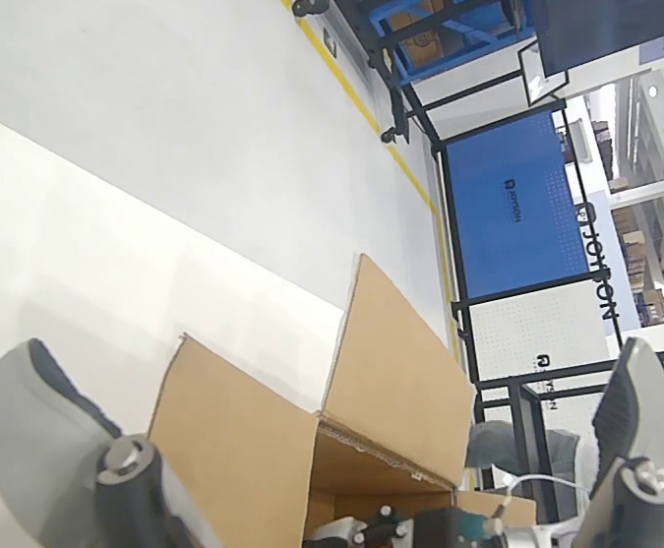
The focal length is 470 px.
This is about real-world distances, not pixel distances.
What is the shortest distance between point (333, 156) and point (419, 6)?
1.253m

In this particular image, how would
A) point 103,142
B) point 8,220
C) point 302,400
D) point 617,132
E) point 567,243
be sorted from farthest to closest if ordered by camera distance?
point 617,132 > point 567,243 > point 103,142 > point 302,400 > point 8,220

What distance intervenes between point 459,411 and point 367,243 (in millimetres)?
1931

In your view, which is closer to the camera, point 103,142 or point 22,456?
point 22,456

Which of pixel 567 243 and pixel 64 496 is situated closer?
pixel 64 496

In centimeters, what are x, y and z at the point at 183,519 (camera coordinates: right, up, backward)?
(-2.5, -4.1, -7.7)

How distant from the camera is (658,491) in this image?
70mm

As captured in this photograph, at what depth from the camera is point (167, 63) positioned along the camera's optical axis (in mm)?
1484

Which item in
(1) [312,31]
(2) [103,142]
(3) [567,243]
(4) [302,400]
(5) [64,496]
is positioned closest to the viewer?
(5) [64,496]

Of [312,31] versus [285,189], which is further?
[312,31]

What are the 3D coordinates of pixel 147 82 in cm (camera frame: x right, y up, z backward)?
(-50.0, 51.9, -139.8)

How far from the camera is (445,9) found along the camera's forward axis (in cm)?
267.9

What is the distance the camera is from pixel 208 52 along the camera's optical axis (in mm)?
1662

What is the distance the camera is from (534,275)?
10.391 feet

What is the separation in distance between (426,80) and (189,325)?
11.414ft

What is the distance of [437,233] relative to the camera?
3477mm

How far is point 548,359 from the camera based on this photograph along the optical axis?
2.927 m

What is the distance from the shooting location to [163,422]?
17.4 centimetres

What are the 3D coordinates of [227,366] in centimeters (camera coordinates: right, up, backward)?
(-4.6, -4.1, -21.3)

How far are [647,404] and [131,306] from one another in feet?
1.215

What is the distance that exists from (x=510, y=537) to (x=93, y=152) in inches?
47.45

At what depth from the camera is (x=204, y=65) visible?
162.6 centimetres

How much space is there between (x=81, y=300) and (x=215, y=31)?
1.627 meters
